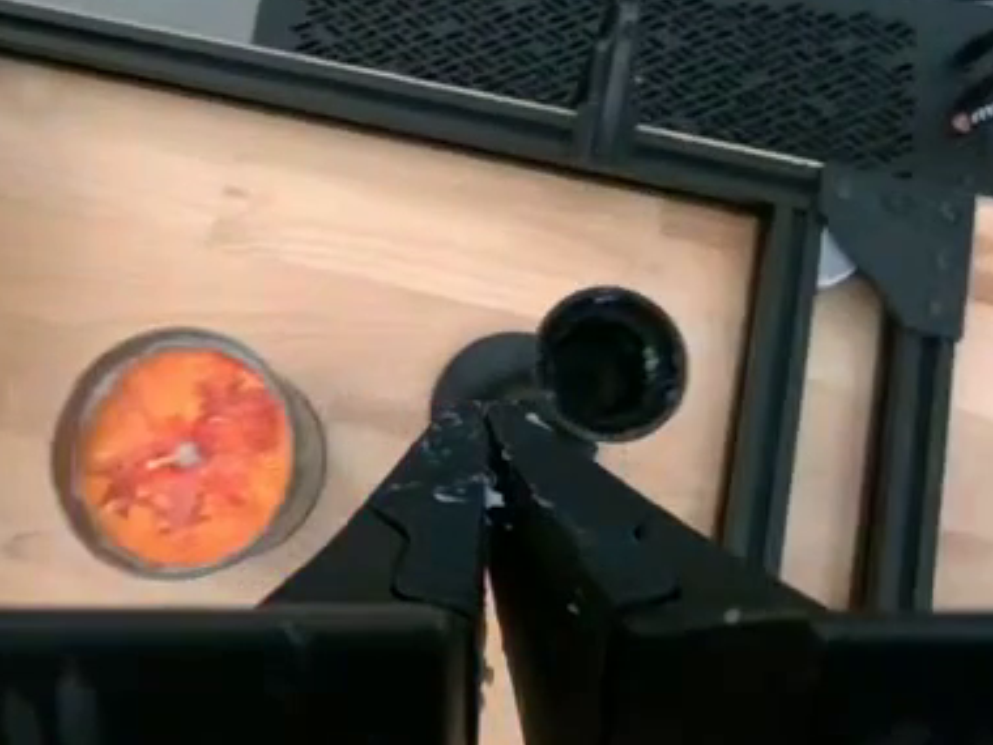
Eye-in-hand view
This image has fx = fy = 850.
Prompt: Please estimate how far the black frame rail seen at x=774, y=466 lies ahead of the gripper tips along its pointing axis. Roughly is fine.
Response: approx. 0.18 m

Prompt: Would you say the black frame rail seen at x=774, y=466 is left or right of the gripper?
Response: right

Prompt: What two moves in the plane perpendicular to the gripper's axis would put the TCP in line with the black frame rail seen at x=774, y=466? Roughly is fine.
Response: 0.14 m right, then 0.12 m down

